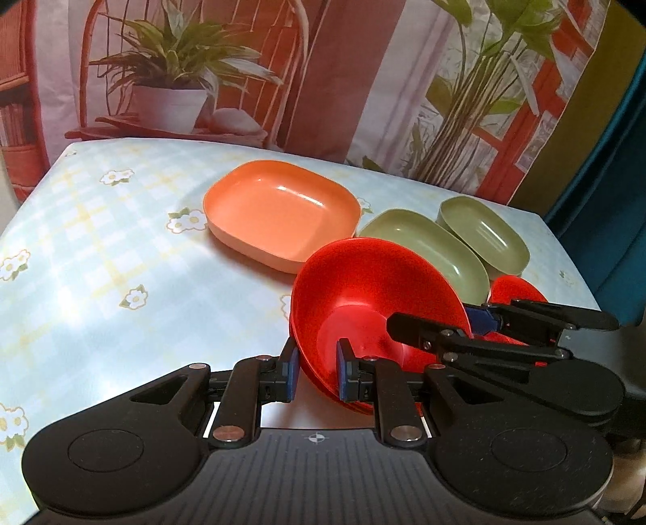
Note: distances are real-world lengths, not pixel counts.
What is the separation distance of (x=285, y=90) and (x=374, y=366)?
46.4 centimetres

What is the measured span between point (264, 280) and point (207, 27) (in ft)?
1.31

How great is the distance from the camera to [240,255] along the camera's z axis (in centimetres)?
27.6

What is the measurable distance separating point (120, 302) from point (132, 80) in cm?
41.3

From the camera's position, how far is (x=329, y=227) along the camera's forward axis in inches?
12.76

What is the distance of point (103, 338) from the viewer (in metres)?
0.19

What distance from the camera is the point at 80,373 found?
0.536 ft

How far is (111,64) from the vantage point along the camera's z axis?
1.085 ft

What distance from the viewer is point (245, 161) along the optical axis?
38.8cm

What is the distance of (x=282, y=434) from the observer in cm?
6.0

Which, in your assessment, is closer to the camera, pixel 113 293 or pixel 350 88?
pixel 113 293

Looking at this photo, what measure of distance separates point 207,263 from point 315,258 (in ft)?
0.42

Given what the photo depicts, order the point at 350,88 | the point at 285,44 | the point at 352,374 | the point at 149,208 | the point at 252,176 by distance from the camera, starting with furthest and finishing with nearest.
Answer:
the point at 350,88 > the point at 285,44 > the point at 252,176 > the point at 149,208 > the point at 352,374

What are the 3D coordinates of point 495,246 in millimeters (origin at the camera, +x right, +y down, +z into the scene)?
(270, -39, 398)

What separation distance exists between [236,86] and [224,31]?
0.10 meters

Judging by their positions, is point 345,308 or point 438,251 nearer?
point 345,308

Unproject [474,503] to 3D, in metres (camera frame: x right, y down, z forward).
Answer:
(0.027, 0.040, 0.036)

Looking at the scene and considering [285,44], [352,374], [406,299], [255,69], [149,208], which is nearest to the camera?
[352,374]

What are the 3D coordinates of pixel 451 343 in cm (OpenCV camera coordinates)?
(6.6, 3.5, 13.6)

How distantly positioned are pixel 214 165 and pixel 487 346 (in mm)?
367

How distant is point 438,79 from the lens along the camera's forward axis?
39.9 centimetres

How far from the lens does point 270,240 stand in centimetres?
29.3

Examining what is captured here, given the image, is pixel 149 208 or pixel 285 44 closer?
pixel 149 208
